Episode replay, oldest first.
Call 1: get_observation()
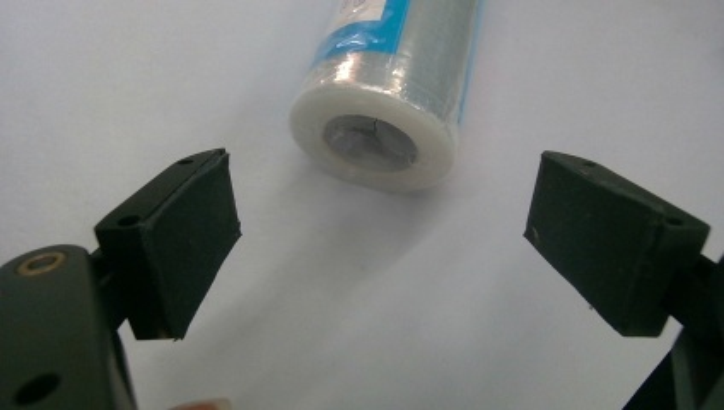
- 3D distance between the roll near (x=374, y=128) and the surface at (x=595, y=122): 0.127m
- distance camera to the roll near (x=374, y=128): 0.133m
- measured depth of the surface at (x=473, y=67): 0.190m
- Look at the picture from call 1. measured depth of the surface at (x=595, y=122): 0.187m
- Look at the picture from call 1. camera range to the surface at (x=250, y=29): 0.185m
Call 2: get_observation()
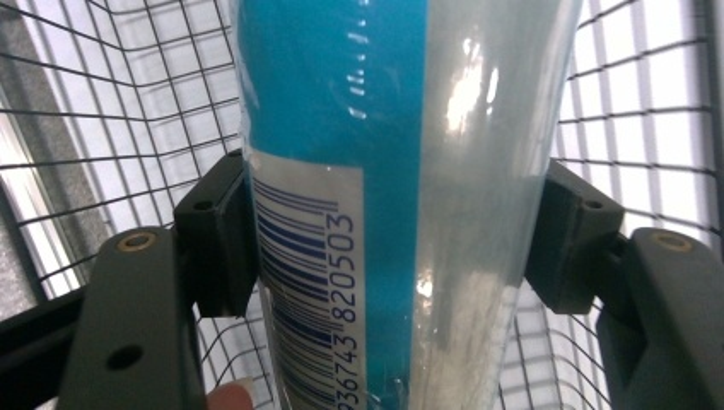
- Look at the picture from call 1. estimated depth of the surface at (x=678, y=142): 0.189m
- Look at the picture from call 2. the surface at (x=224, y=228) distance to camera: 0.079m
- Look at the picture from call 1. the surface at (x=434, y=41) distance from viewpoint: 0.119m
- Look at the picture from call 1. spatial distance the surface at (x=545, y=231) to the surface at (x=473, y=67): 0.123m
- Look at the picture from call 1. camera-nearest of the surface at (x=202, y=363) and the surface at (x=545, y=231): The surface at (x=545, y=231)
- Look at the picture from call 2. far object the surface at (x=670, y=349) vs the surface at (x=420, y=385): The surface at (x=420, y=385)
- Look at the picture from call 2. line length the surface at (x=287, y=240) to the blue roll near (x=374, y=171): 0.024m
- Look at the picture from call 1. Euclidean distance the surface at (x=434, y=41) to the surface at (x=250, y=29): 0.109m
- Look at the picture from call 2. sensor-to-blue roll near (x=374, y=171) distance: 0.065m
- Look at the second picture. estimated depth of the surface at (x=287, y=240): 0.075m
